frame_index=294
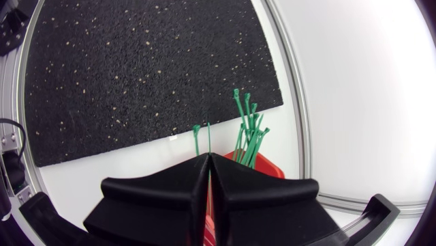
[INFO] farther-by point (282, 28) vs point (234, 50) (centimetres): 9
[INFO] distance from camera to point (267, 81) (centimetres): 38
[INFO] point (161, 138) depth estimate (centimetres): 25
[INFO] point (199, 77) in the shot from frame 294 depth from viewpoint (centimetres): 28
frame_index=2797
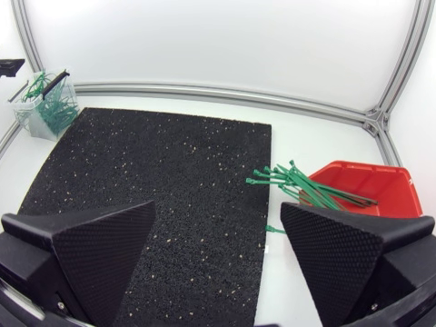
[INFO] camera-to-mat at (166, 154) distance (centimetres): 47
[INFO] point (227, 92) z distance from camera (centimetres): 57
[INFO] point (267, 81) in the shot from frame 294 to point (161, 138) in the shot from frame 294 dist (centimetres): 29
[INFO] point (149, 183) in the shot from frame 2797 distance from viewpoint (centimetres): 42
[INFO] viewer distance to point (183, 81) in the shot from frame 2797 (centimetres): 57
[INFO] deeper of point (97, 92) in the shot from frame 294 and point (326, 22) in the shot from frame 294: point (326, 22) in the shot from frame 294
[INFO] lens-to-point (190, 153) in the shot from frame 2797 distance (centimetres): 48
